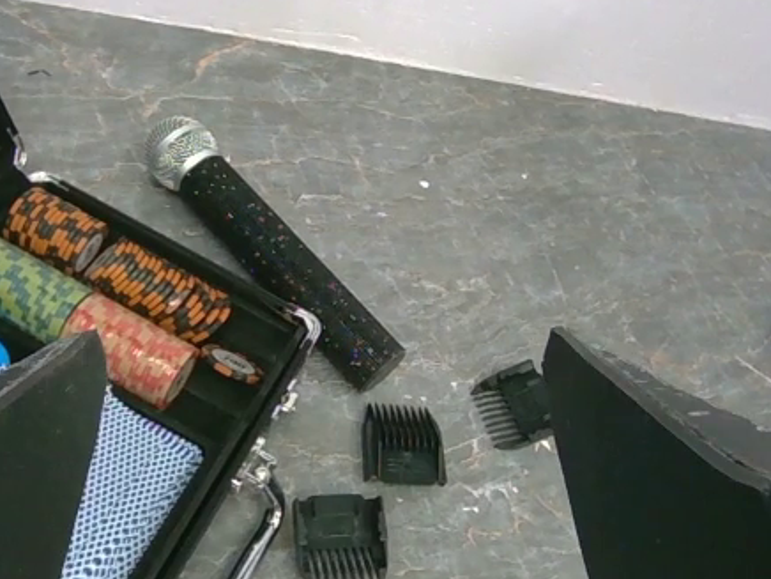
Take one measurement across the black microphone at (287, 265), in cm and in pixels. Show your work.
True size ≈ 22.9 cm
Edge pixels: (154, 126), (388, 370)
Size in pixels = √((388 − 154)² + (370 − 126)²) = 338 px
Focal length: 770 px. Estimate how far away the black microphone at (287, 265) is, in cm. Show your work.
Distance from the camera = focal length × true size ÷ size in pixels = 770 × 22.9 ÷ 338 = 52.2 cm
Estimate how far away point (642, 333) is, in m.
0.576
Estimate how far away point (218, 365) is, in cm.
43.1
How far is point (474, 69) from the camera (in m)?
0.722
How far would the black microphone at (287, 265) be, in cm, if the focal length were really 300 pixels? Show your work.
Distance from the camera = focal length × true size ÷ size in pixels = 300 × 22.9 ÷ 338 = 20.3 cm
